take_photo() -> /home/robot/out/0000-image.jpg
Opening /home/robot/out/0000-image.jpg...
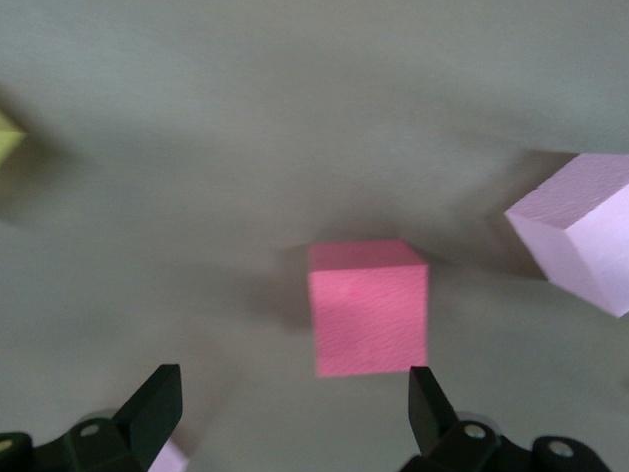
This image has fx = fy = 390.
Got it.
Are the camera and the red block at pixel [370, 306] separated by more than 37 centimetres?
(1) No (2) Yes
1
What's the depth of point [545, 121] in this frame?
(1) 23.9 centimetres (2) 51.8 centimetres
1
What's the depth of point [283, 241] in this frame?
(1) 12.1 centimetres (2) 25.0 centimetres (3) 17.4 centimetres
2
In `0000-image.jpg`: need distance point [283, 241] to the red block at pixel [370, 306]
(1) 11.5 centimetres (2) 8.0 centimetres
2
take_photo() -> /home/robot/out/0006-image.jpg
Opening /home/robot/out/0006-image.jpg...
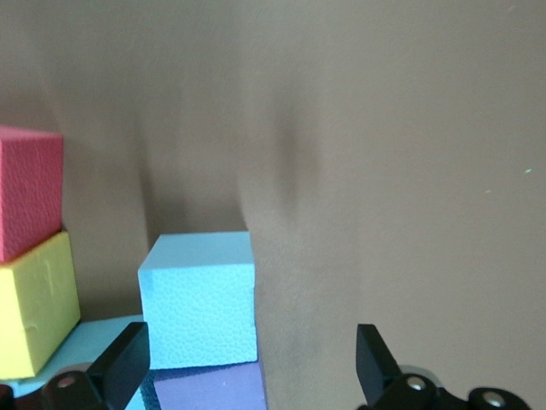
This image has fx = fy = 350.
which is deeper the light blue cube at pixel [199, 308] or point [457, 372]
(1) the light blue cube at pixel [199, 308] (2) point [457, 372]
2
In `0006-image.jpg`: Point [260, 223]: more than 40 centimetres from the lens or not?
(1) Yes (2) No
2
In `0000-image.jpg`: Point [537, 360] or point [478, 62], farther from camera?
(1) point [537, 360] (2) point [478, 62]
1
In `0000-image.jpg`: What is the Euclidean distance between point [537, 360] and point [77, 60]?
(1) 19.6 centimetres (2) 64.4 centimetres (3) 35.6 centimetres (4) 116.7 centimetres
3
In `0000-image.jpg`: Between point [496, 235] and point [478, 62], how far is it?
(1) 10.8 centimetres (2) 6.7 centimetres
1
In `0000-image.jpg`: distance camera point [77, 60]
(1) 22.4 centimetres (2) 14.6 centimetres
1
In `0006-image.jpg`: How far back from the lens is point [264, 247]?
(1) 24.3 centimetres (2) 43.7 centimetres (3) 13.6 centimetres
1
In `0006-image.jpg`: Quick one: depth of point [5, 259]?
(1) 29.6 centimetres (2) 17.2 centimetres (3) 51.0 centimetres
2
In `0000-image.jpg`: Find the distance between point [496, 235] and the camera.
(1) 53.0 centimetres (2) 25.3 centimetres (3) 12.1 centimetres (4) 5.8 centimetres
2
